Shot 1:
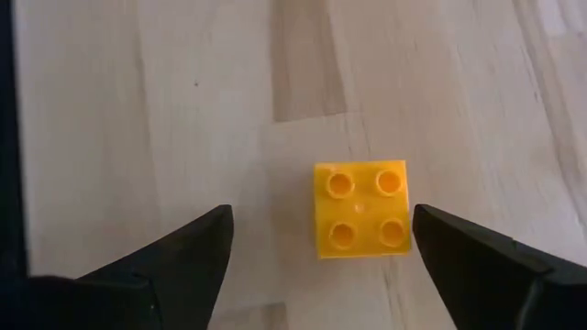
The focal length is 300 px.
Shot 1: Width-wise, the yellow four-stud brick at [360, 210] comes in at 3.1 centimeters.
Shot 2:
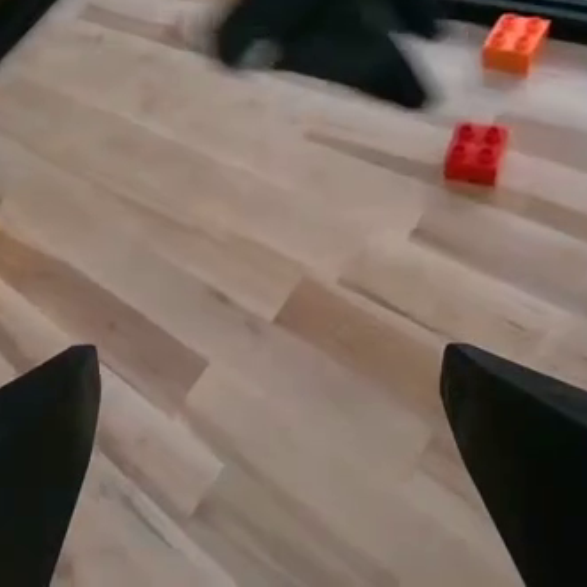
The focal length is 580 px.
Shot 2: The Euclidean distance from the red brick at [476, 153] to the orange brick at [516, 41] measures 9.2 centimeters.
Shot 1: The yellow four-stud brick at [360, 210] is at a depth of 9.8 centimeters.
